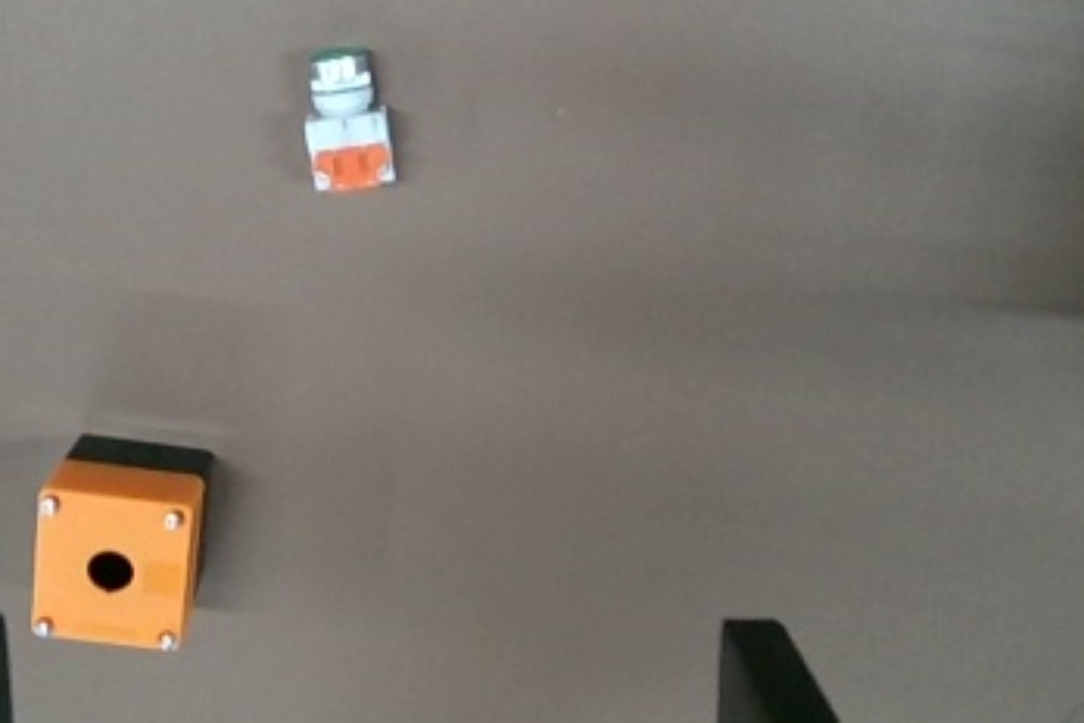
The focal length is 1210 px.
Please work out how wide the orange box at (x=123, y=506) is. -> 77 mm.
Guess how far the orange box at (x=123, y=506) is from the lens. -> 560 mm.
